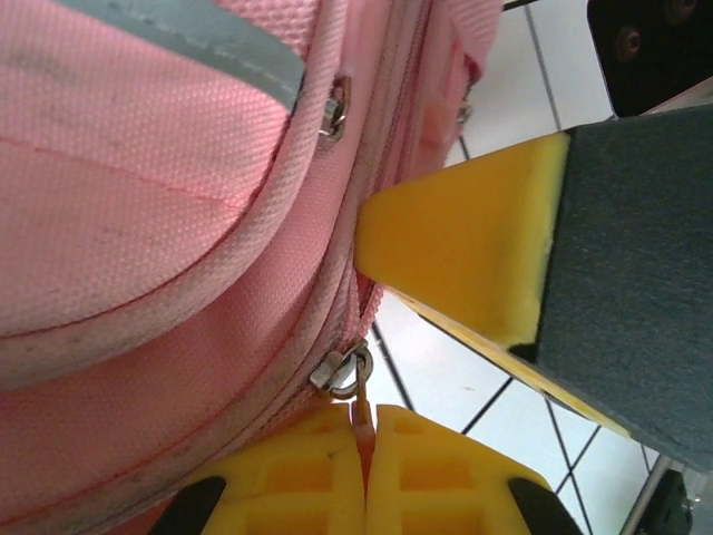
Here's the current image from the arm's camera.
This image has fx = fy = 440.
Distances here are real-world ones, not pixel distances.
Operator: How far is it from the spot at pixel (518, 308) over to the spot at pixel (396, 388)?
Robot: 15.9 centimetres
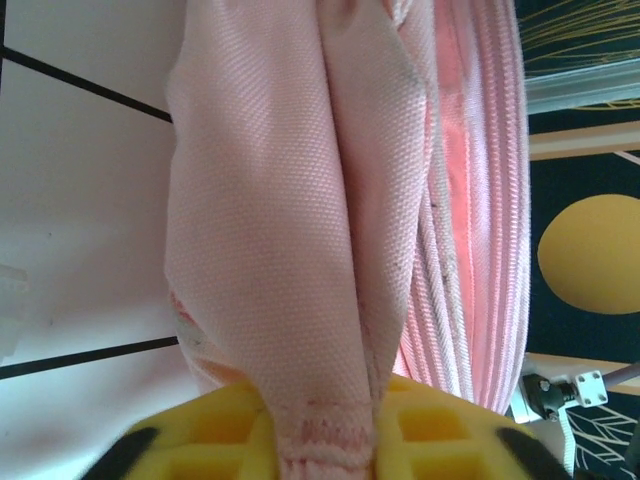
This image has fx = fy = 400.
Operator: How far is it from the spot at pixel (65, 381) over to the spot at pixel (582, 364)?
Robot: 67.3 centimetres
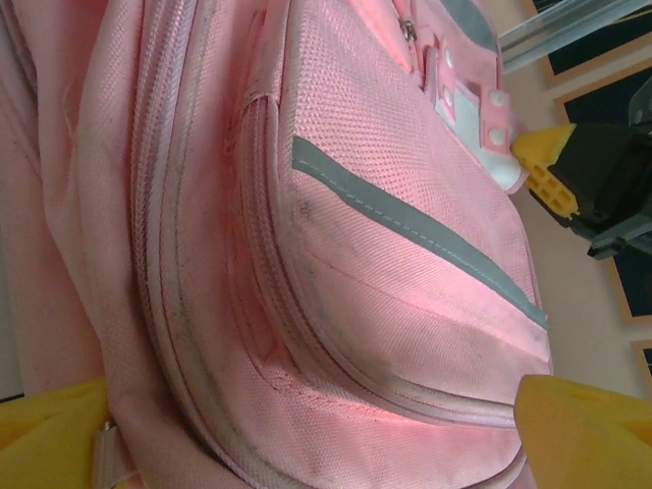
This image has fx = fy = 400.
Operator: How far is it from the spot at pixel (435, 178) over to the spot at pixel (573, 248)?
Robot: 49.6 centimetres
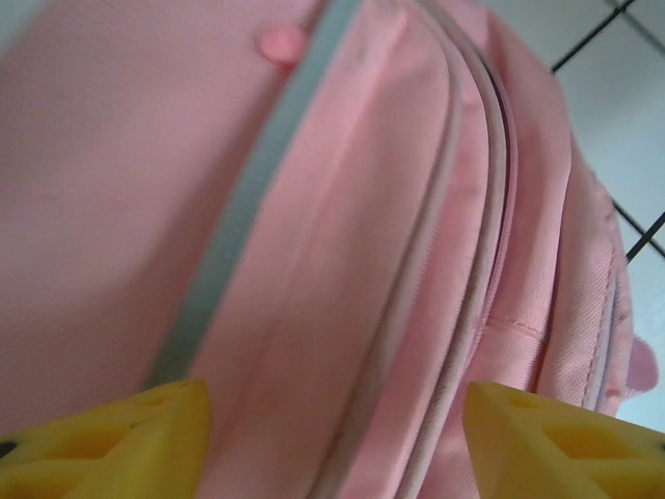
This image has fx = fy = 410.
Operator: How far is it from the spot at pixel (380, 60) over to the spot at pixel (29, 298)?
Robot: 13.2 centimetres
